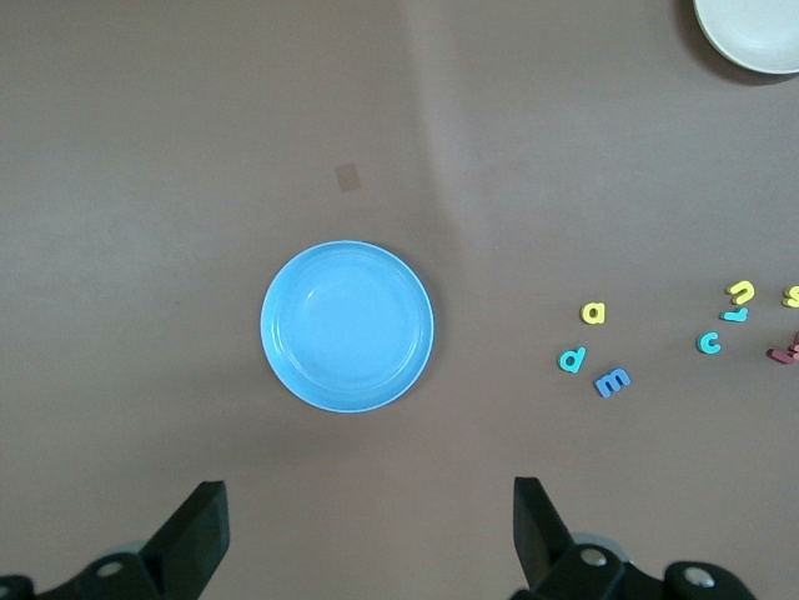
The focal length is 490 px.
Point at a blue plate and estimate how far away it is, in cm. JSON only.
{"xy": [348, 325], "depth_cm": 57.2}
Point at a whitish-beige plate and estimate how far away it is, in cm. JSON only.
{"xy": [755, 31], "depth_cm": 52.9}
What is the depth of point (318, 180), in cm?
56.1
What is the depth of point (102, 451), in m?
0.601
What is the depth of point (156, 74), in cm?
55.3
